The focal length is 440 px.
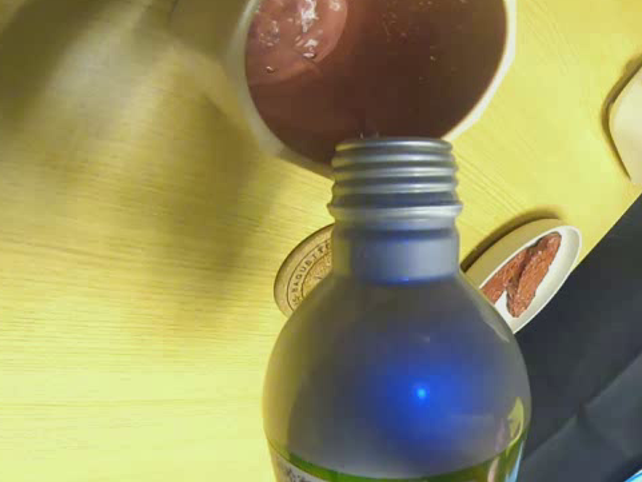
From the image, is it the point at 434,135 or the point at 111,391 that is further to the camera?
the point at 111,391

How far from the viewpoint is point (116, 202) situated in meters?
0.21

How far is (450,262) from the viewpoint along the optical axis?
0.09m

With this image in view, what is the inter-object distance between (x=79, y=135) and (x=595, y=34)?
0.38 meters

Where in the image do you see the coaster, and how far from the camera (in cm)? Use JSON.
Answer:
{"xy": [304, 269], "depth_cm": 29.2}

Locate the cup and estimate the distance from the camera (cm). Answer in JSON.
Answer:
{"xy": [374, 42], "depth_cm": 16.8}

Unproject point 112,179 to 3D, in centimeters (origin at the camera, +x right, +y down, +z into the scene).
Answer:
(-10.5, -4.1, 20.4)

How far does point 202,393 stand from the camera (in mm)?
304

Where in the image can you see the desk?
[0,309]

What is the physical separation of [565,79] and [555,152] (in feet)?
0.29

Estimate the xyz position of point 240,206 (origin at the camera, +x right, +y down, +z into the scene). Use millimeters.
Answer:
(-46, -24, 247)

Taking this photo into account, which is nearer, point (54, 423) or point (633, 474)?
point (54, 423)

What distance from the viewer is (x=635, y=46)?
0.31m

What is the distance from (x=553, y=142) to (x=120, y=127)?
341mm

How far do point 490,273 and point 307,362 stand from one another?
338 millimetres

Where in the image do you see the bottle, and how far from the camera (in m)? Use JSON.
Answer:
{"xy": [397, 375], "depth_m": 0.074}

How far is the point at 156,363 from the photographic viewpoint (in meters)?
0.27

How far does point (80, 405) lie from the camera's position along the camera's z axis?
251mm

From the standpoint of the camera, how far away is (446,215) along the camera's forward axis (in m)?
0.09

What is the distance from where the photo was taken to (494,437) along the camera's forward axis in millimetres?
73

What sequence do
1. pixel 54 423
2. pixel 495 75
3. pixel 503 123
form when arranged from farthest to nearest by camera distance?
pixel 503 123 > pixel 54 423 > pixel 495 75
